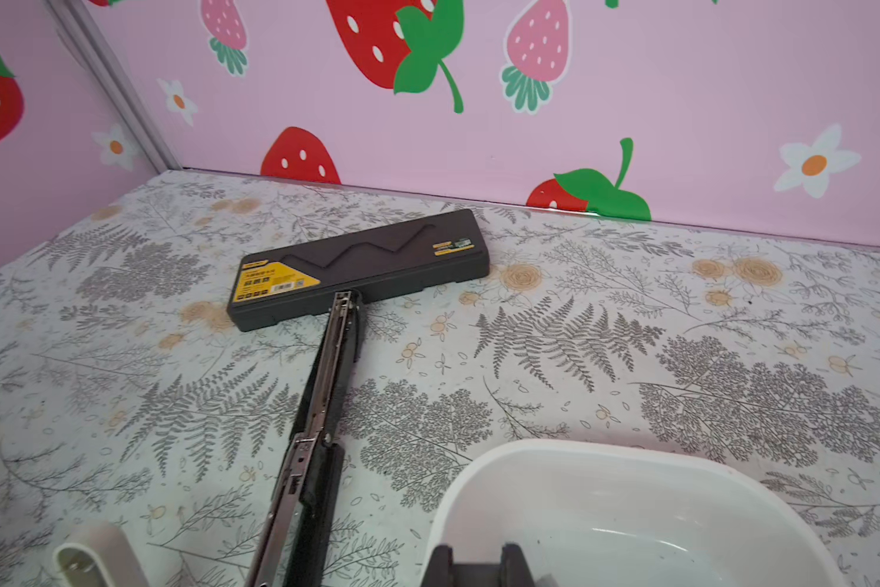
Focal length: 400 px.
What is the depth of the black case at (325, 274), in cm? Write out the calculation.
Physical size ≈ 24.5 cm
Endpoints: (229, 297), (483, 238)
Size in pixels = sqrt((483 - 229)^2 + (297 - 238)^2) = 261 px
Distance = focal length * physical size / size in pixels = 400 * 24.5 / 261 = 37.5 cm
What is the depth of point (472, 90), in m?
0.447
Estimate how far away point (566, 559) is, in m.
0.221
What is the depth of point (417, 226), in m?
0.421
